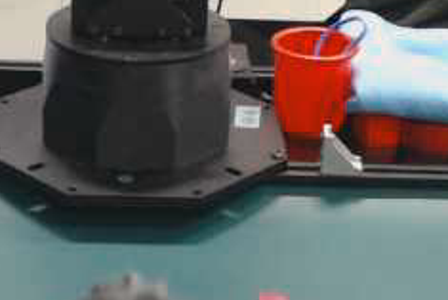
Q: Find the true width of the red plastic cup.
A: 5.4 cm
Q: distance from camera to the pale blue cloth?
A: 84.9 cm
